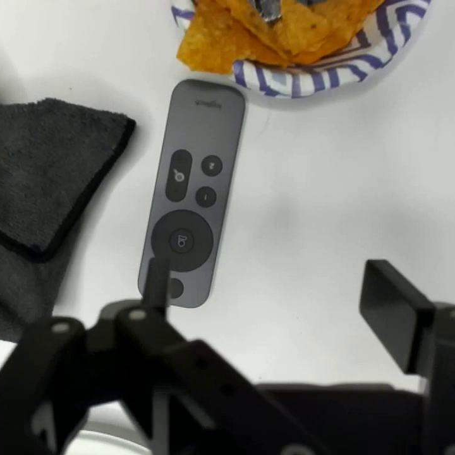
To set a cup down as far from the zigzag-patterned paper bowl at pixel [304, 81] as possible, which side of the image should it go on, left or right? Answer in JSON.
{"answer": "left"}
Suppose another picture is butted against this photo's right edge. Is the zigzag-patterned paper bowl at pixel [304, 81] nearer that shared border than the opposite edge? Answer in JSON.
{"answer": "yes"}
